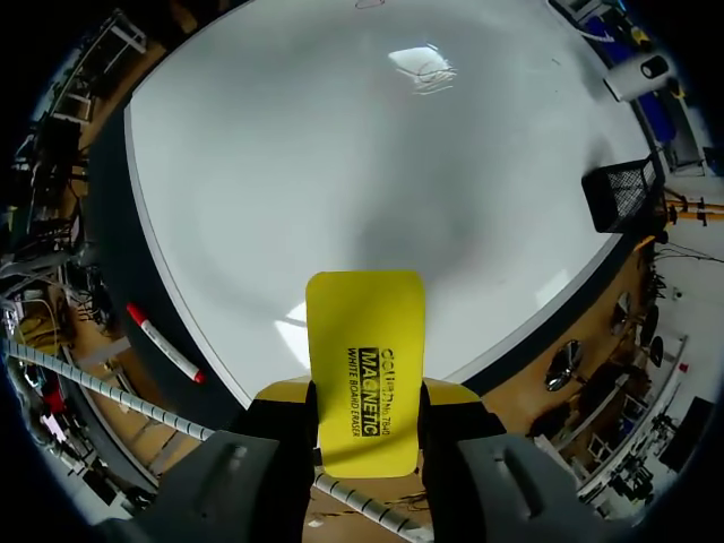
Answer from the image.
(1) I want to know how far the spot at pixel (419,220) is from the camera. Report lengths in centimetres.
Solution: 18
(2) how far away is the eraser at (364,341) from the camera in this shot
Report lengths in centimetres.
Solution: 9
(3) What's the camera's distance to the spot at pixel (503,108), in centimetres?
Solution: 17
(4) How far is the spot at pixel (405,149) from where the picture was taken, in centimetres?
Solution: 18
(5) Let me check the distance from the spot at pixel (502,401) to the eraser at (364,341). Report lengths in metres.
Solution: 0.26
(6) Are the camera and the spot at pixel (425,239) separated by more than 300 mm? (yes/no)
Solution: no
